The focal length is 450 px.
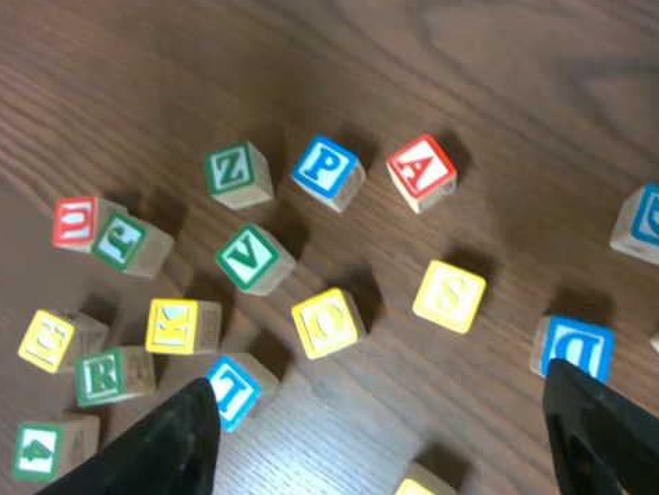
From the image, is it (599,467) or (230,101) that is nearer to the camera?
(599,467)

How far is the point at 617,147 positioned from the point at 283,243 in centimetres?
21.0

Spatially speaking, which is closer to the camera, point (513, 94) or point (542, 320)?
point (542, 320)

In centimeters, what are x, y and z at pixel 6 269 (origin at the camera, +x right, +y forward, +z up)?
(-23.1, 34.3, -1.6)

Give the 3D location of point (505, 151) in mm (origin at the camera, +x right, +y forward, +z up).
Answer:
(107, 266, 59)

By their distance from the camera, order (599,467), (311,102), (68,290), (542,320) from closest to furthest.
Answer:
1. (599,467)
2. (542,320)
3. (311,102)
4. (68,290)

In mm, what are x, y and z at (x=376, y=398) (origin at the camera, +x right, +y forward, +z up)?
(28, 260, -87)

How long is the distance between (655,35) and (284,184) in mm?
247

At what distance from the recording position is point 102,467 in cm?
6.6

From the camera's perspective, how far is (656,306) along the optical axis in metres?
0.230

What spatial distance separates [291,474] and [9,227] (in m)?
0.272

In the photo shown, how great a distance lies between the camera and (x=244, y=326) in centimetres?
28.9

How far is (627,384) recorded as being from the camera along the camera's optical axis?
0.227 metres

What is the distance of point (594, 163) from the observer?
0.826 feet

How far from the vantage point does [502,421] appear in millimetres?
240

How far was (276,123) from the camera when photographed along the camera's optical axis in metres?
0.310

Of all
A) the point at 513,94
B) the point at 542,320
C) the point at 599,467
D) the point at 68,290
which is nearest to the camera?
the point at 599,467

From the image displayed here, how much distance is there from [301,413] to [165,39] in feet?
0.938

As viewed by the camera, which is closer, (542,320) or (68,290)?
(542,320)

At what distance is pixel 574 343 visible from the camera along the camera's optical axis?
0.211 meters

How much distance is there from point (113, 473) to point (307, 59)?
29.7cm

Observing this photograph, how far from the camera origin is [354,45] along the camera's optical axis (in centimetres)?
30.6

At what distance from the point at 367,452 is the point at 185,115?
0.835ft
